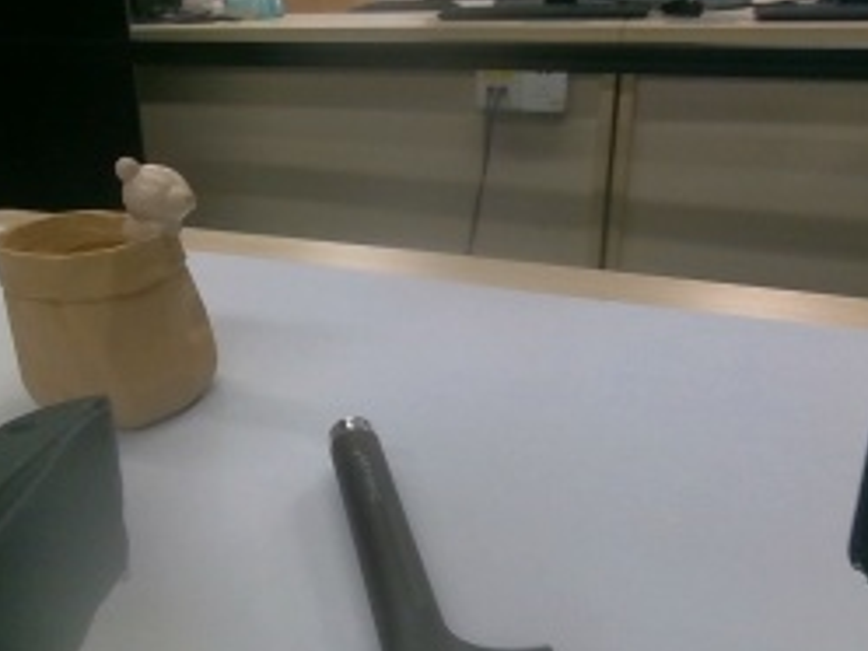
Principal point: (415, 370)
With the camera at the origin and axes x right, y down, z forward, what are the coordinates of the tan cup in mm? (-121, -18, 300)
